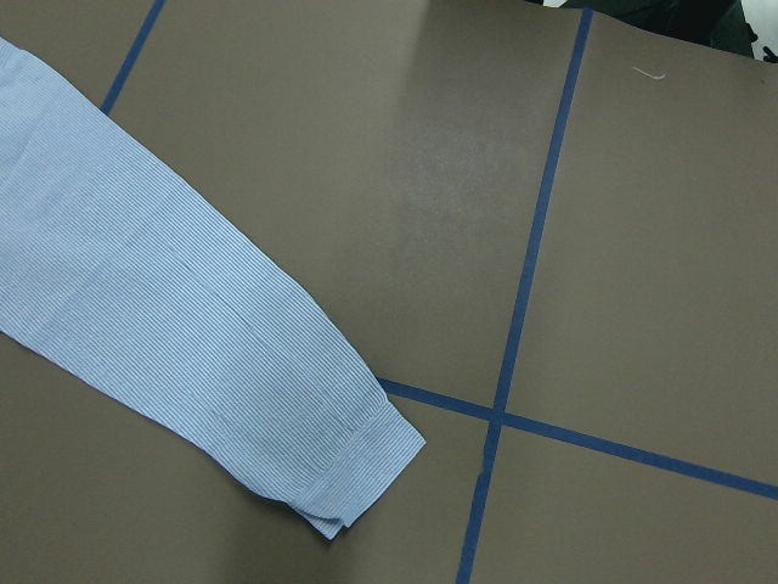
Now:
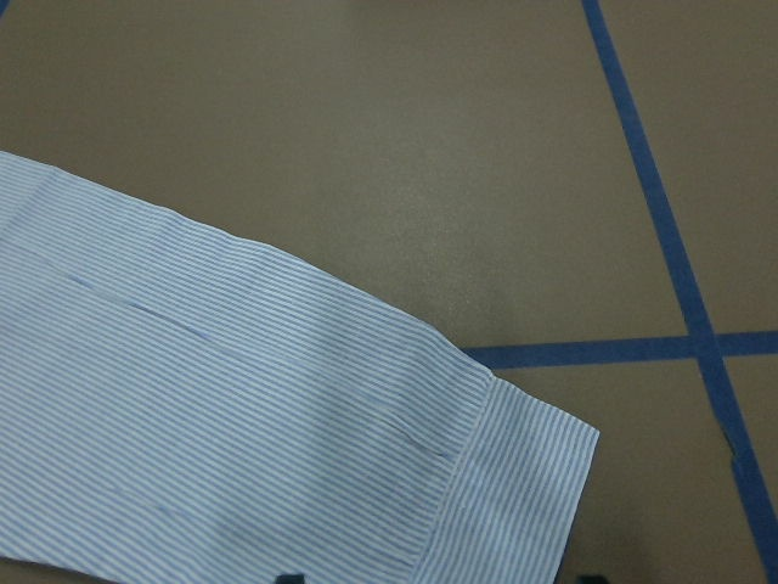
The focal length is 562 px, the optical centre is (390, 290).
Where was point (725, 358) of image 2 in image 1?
[503, 426]
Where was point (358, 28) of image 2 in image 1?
[393, 133]
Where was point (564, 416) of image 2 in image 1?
[412, 429]
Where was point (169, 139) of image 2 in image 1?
[254, 186]
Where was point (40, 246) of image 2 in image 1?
[168, 239]
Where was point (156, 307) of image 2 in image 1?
[227, 302]
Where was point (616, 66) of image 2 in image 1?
[539, 224]
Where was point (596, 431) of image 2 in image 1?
[424, 441]
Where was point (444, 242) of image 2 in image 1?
[391, 314]
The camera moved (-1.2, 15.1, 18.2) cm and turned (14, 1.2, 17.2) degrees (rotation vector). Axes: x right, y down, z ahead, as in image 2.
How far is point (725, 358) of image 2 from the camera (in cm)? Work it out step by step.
In image 1: (503, 426)
Lens distortion: small
With the camera's turn undone = (503, 426) rotated by (-14, -1.2, -17.2) degrees = (560, 537)
Parallax in y = 537 - 358 = 179 px
Pixels from centre = 537 - 290 = 247 px
Depth = (focal length · move down - pixels from centre · move ahead) / parallax = (562 · 15.1 - 247 · 18.2) / 179 = (8486.2 - 4495.4) / 179 = 3990.8 / 179 = 22.3 cm
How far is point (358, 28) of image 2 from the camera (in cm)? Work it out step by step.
In image 1: (393, 133)
Lens distortion: small
With the camera's turn undone = (393, 133) rotated by (-14, -1.2, -17.2) degrees = (357, 280)
Parallax in y = 280 - 28 = 252 px
Pixels from centre = 280 - 290 = -10 px
Depth = (focal length · move down - pixels from centre · move ahead) / parallax = (562 · 15.1 - (-10) · 18.2) / 252 = (8486.2 - (-182)) / 252 = 8668.2 / 252 = 34.4 cm
